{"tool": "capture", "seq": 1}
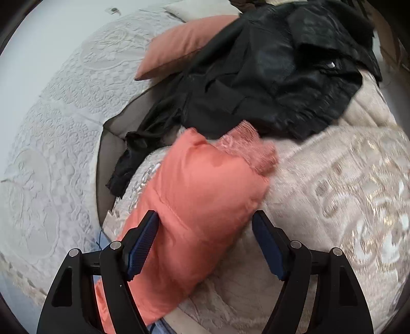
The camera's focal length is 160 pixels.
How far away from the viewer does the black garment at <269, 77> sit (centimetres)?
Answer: Looks like 16.2 centimeters.
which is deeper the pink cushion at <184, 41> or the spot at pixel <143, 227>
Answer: It would be the pink cushion at <184, 41>.
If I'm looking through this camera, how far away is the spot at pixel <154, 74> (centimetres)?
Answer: Approximately 37.8 centimeters.
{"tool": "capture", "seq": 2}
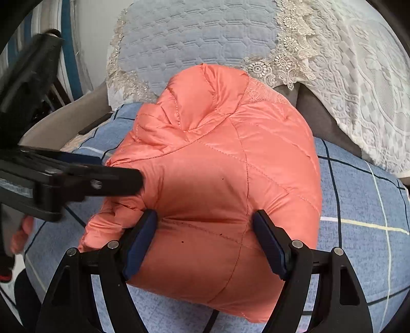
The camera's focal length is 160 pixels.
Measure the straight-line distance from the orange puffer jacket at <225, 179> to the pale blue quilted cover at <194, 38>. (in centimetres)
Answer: 41.7 centimeters or so.
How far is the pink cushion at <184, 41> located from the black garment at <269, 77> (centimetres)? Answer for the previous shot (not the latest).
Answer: Roughly 32.3 centimeters.
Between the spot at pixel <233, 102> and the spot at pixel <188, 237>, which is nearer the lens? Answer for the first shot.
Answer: The spot at pixel <188, 237> is in front.
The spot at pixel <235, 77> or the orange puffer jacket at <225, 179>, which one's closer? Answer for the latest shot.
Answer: That's the orange puffer jacket at <225, 179>.
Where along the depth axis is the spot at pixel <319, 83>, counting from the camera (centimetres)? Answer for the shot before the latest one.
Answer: Depth: 12.4 centimeters.
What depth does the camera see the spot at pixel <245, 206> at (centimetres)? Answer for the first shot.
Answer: Approximately 9.9 centimeters.
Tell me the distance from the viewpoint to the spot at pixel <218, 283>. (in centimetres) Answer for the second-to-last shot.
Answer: It's roughly 10.9 centimeters from the lens.
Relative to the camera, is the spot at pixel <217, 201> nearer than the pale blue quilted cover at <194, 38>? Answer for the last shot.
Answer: Yes
